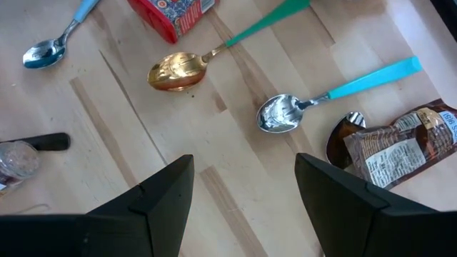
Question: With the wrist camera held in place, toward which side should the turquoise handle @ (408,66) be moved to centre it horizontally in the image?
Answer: left

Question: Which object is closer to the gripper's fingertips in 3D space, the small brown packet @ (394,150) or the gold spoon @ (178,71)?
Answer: gold spoon

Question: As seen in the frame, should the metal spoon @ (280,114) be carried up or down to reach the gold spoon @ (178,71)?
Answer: up

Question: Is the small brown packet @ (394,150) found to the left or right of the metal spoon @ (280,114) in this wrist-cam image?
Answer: right

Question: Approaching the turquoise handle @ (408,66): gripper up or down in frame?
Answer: up

